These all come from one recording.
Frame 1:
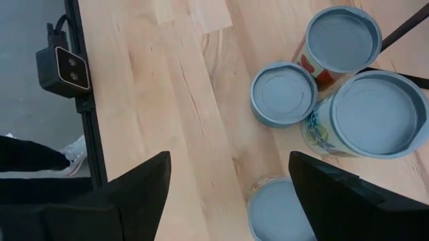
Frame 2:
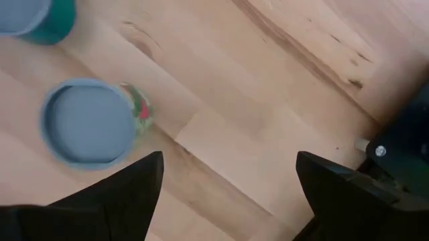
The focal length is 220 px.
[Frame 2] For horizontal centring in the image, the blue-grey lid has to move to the right.
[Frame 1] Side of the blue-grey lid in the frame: right.
